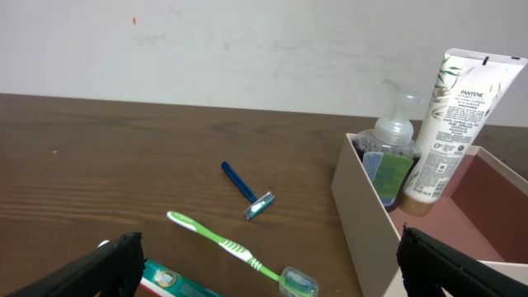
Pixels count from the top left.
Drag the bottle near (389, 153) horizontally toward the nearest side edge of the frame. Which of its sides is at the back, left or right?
Left
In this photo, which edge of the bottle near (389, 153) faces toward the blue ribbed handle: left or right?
Left
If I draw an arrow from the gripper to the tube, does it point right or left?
Right
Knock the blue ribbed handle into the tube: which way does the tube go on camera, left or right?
Right
